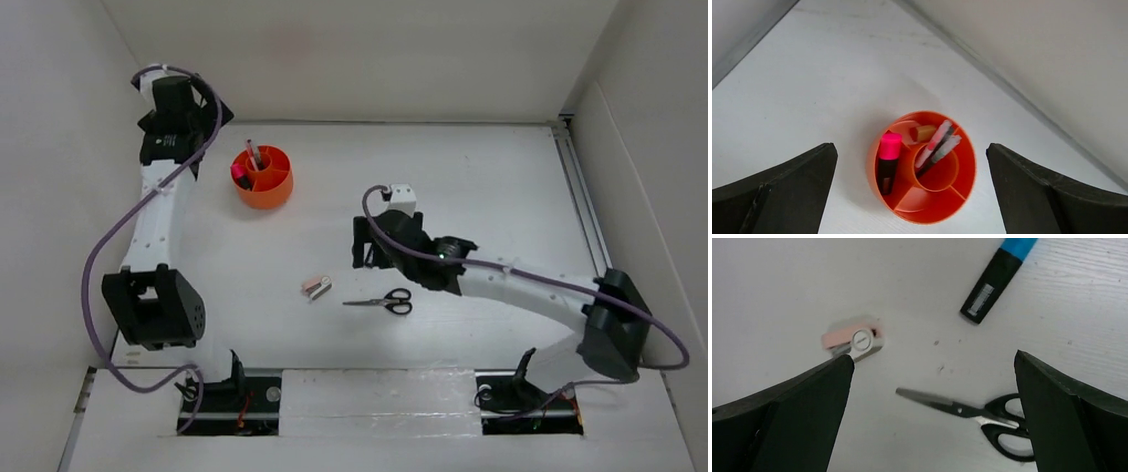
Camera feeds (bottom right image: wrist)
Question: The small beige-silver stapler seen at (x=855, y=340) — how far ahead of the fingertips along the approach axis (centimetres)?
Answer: To be level with the small beige-silver stapler seen at (x=855, y=340), the gripper must still advance 9.0 cm.

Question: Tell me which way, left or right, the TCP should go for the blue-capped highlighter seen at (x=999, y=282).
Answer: With respect to the fingers, the blue-capped highlighter seen at (x=999, y=282) is located on the right.

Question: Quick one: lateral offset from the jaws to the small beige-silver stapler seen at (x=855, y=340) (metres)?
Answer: The side offset from the fingertips to the small beige-silver stapler seen at (x=855, y=340) works out to 0.083 m to the left.

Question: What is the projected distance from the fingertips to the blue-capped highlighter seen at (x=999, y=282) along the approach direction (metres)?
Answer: Moving straight along its axis, the tool tip reaches the level of the blue-capped highlighter seen at (x=999, y=282) after 0.118 m.

